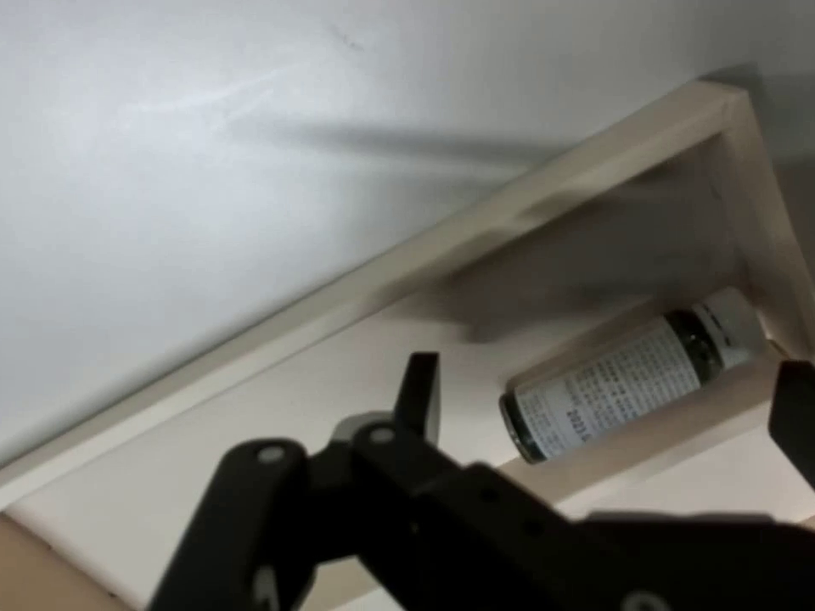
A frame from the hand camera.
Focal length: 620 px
Could you tell me the width of the white-capped bottle near (605, 389)?
Answer: about 0.9 in
Give the true size of the white-capped bottle near (605, 389) along its longest axis.
Answer: about 3.2 in
Tell me the distance between the divider near (652, 442) and the white-capped bottle near (605, 389).
Answer: about 1.1 in
Estimate how far from the lens the white-capped bottle near (605, 389) is.
Answer: about 7.1 in
